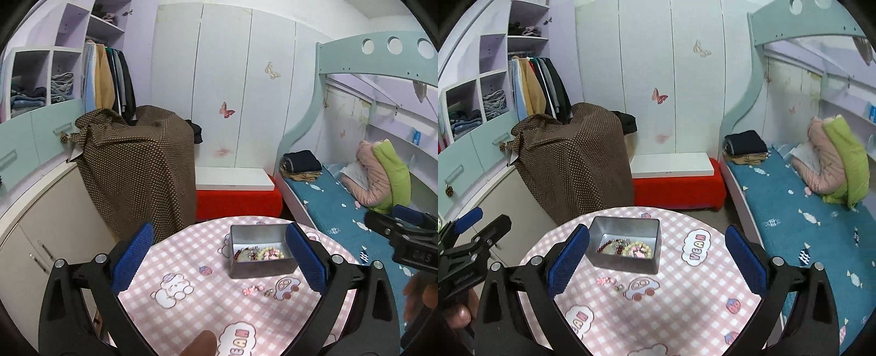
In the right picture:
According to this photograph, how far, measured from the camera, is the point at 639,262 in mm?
266

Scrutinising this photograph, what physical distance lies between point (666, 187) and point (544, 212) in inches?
34.17

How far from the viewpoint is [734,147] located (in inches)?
42.91

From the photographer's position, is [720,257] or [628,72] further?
[628,72]

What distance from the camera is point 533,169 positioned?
2.376 ft

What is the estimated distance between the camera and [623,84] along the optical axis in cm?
114.5

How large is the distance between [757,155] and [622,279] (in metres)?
1.20

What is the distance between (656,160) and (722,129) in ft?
1.96

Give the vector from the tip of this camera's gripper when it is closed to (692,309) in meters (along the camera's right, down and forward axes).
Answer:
(0.061, 0.190, 0.094)

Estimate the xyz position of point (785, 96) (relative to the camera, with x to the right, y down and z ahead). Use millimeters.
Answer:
(1122, -708, 1028)

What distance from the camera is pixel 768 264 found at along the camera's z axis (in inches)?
2.41

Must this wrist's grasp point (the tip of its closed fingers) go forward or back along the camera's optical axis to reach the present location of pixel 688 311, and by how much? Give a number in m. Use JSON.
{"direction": "forward", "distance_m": 0.092}

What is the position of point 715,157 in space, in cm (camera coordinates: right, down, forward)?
(52.0, -18.3, 143.0)

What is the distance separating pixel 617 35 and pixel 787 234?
165.6 centimetres

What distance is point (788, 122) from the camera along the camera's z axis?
1.15 m

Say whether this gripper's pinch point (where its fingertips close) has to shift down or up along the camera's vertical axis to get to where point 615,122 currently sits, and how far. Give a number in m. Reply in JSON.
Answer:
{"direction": "up", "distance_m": 0.364}

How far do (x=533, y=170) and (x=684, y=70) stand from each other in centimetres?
119.6

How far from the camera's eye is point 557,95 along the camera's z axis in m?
0.98

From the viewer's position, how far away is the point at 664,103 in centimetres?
121.8

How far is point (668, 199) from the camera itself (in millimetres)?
1274

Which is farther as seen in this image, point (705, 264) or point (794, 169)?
point (794, 169)

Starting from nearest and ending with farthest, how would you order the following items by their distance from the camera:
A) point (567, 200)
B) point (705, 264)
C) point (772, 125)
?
point (705, 264), point (567, 200), point (772, 125)

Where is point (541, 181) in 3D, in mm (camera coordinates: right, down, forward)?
(-621, 17, 767)

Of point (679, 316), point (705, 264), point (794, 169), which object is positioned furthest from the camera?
point (794, 169)

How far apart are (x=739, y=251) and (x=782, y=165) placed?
1.36 metres

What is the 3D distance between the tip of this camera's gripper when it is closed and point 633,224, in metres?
0.23

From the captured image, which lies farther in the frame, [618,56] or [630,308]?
[618,56]
